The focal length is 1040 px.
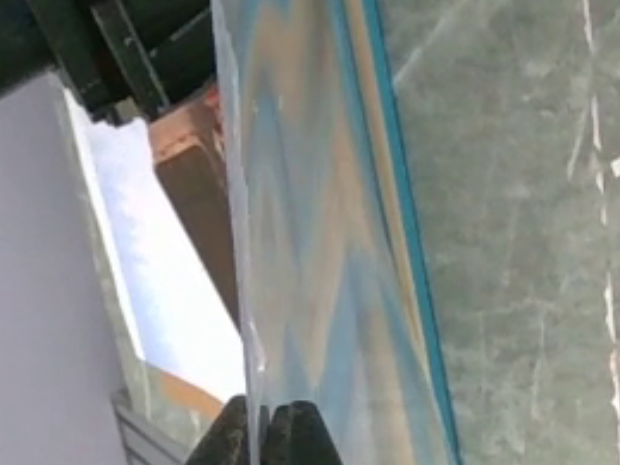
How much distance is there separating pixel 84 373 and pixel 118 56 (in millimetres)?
499

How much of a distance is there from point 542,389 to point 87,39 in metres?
0.206

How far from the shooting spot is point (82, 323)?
802mm

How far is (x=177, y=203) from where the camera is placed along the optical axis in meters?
0.610

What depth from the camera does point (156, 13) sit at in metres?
0.365

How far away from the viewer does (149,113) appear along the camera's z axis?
37.1 cm

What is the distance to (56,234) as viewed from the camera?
778mm

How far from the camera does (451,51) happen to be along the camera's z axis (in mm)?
368

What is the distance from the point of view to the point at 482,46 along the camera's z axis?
0.355 metres

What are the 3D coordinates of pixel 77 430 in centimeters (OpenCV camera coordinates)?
(-18.5, 15.8, 81.8)

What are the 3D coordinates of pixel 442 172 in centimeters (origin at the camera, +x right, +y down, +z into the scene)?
(5.0, -2.2, 39.4)

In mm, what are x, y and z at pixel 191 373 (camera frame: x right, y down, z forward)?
(-78, 93, 681)

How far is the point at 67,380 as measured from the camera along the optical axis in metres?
0.807

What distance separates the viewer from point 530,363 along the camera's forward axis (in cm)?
38.2
